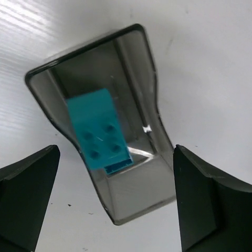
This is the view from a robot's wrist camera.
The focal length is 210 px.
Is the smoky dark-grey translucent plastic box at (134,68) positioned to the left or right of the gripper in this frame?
right
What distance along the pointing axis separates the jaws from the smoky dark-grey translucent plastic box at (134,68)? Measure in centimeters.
8.8 cm
